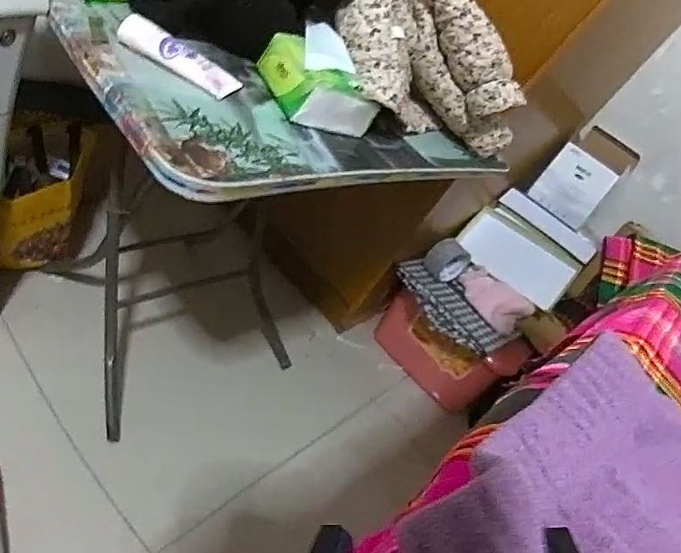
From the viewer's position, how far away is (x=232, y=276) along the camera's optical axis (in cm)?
119.6

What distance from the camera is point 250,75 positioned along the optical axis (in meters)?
0.594

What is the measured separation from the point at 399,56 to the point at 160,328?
2.269ft

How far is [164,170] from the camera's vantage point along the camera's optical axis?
0.401 meters

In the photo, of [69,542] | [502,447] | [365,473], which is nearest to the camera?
[502,447]

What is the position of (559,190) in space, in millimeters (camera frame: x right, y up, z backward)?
(522, 229, -1250)

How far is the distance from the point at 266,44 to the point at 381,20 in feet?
0.438

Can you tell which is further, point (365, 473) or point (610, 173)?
point (610, 173)

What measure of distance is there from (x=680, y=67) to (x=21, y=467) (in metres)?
1.629

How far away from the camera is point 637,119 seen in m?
1.228

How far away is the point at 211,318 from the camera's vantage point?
110.0 cm

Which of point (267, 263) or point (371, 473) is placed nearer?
point (371, 473)

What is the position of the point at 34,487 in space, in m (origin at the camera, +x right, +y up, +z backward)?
(-0.484, -0.282, -0.691)

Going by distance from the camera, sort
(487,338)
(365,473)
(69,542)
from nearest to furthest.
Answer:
(69,542), (365,473), (487,338)

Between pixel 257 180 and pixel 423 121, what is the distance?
1.195ft

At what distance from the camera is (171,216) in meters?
1.236

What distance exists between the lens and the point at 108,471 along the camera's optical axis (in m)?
0.773

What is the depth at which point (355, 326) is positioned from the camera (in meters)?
1.284

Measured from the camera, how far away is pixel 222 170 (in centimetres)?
42.9

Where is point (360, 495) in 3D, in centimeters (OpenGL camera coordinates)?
(2.9, -40.5, -95.1)

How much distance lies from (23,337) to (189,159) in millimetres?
659

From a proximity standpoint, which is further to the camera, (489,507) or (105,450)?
(105,450)

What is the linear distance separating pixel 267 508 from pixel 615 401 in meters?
0.815
